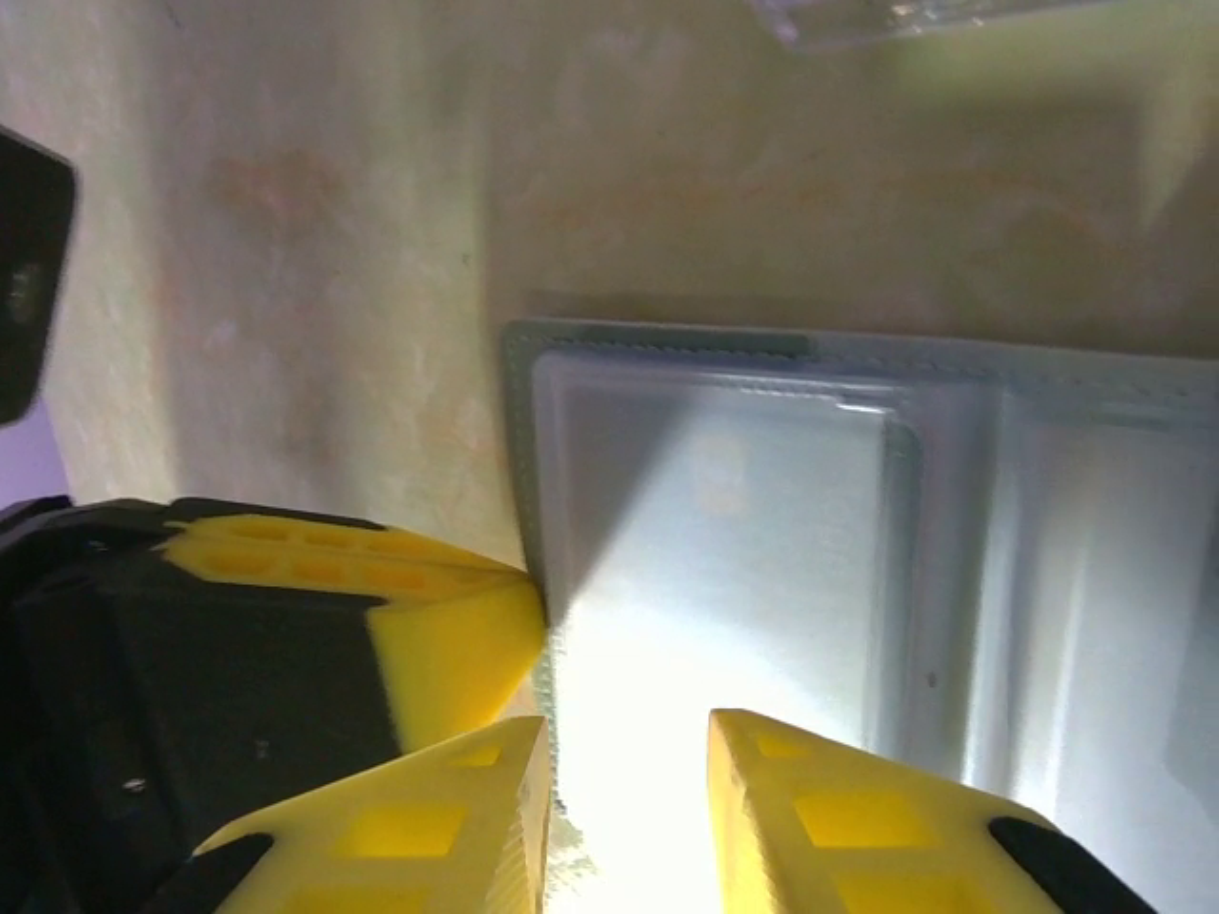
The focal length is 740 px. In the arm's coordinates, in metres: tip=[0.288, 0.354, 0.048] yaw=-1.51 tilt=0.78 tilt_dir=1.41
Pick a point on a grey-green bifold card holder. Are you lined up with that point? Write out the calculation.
Grey-green bifold card holder: pixel (934, 553)
Going straight down, the gripper lands at: (737, 671)
Offset right in the image: about 0.027 m
Offset up in the image: about 0.025 m
Image right, in the arm's axes = (cos(yaw), sin(yaw)) = (cos(-1.51), sin(-1.51)) = (0.061, -0.998)
Image up, in the arm's axes = (-sin(yaw), cos(yaw)) = (0.998, 0.061)
Move = offset right * image right + offset up * image up = 0.027 * (0.061, -0.998) + 0.025 * (0.998, 0.061) = (0.027, -0.025) m
Target = tip + move = (0.288, 0.354) + (0.027, -0.025) = (0.315, 0.329) m
Distance to move = sqrt(0.027^2 + (-0.025)^2) = 0.037 m
Lined up (within 0.02 m)? 0.037 >= 0.02, so no
